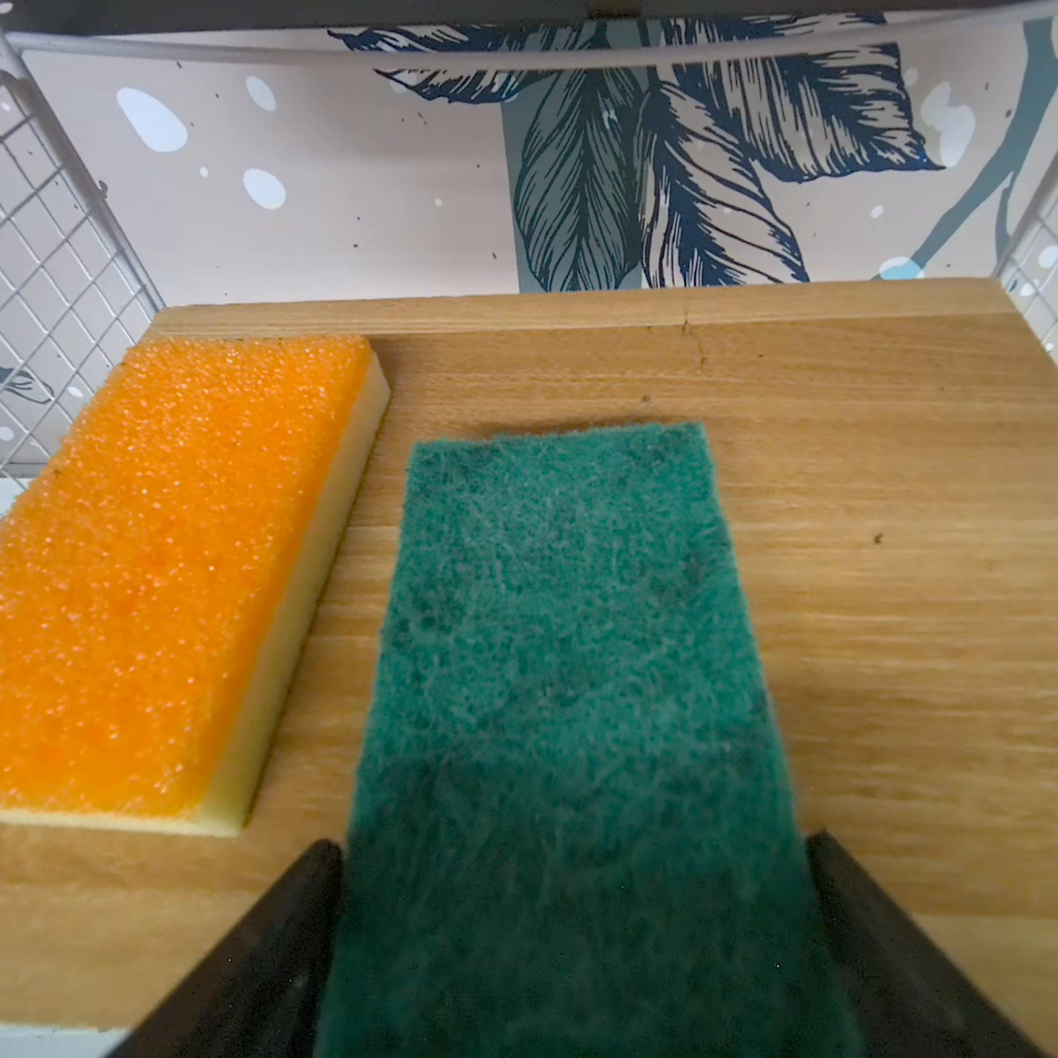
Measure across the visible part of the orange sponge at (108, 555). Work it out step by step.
Physical size ≈ 11.4 cm
Edge pixels: (19, 821), (181, 341)
Size in the image = √((181 - 19)² + (821 - 341)²) = 507 px
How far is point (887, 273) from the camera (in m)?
0.39
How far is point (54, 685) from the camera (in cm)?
10.9
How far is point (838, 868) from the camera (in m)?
0.08
